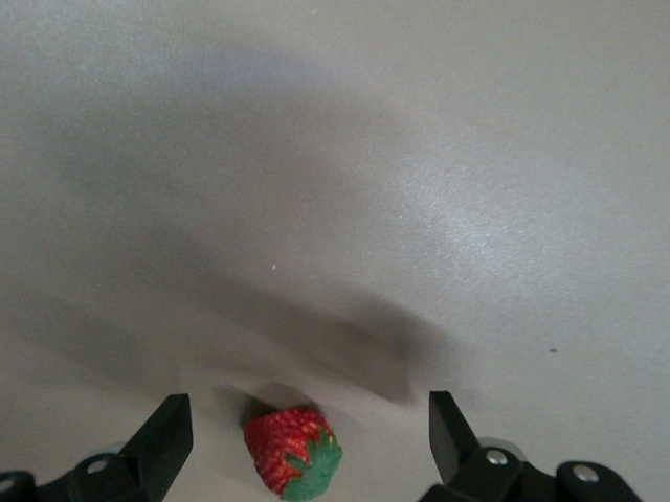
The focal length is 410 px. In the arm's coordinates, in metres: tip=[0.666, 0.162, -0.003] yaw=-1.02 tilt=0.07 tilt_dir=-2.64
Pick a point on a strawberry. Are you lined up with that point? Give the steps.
Strawberry: at (292, 451)
Spot straight below the gripper: (310, 399)
Offset right in the picture ≈ -0.005 m
Offset up in the picture ≈ -0.005 m
Picture right, in the arm's axes = (cos(yaw), sin(yaw)) = (cos(-1.02), sin(-1.02)) = (0.523, -0.852)
Picture up, in the arm's axes = (-sin(yaw), cos(yaw)) = (0.852, 0.523)
Move = offset right × picture right + offset up × picture up = -0.005 × (0.523, -0.852) + (-0.005) × (0.852, 0.523) = (-0.007, 0.002) m
New position = tip + move = (0.666, 0.162) + (-0.007, 0.002) = (0.659, 0.164) m
Length of the move = √((-0.007)² + 0.002²) = 0.007 m
Lined up (within 0.02 m)? 0.007 < 0.02, so yes
